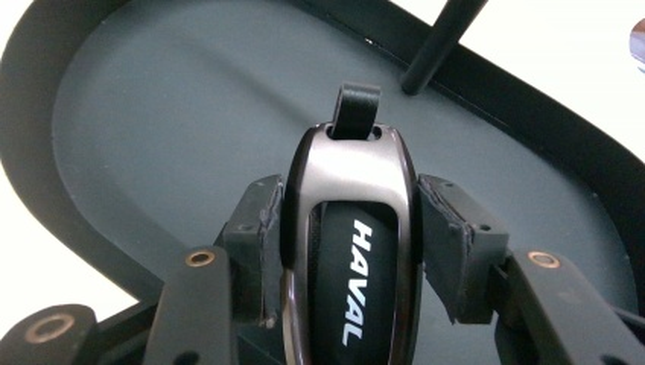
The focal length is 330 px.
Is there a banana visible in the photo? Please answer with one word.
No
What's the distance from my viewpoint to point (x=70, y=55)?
157 mm.
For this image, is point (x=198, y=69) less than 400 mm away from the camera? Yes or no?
Yes.
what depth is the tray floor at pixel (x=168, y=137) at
156 mm.
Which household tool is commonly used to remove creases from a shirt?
A clothes iron.
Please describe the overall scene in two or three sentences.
A car key fob marked HAVAL is held between two dark gripper fingers. Behind it is a dark grey tray with rounded ends and a raised black rim, with a thin black post near its upper edge. The surroundings beyond the tray are mostly bright white.
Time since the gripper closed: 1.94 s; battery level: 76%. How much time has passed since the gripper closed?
The gripper closed 1.94 s ago.
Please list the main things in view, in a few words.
Car key fob, gripper fingers, dark tray, black post.
